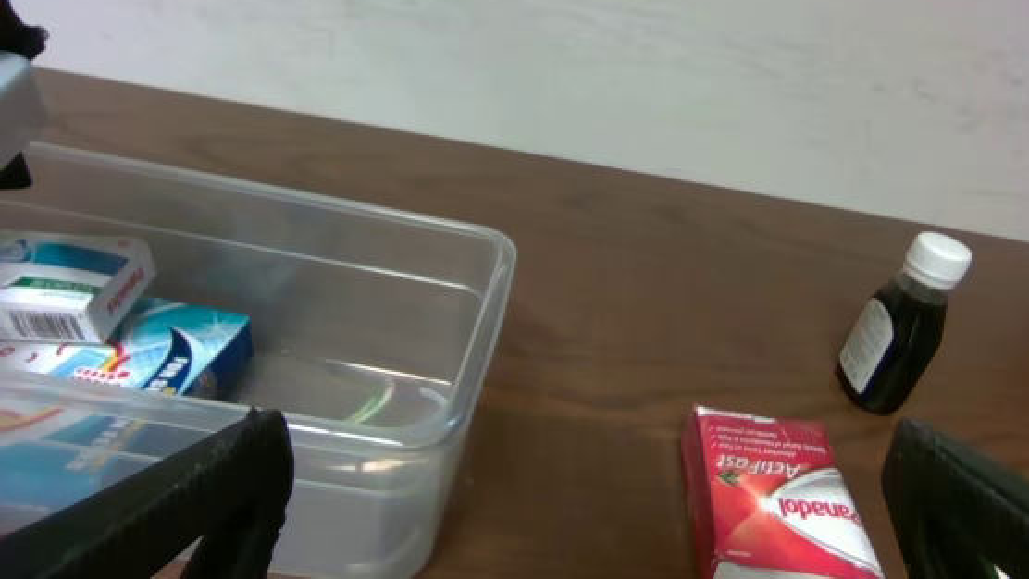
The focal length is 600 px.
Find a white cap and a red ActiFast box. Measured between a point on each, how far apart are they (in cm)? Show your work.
White cap: pixel (939, 256), depth ~ 32.6 cm
Red ActiFast box: pixel (774, 517), depth ~ 24.8 cm
Gap across the image ~ 15.7 cm
Depth gap = 32.6 - 24.8 = 7.8 cm
Total distance = sqrt(gap across the image**2 + depth gap**2) = sqrt(15.7**2 + 7.8**2) = 17.5 cm
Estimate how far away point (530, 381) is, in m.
0.340
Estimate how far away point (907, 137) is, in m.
0.590
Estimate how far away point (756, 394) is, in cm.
36.3
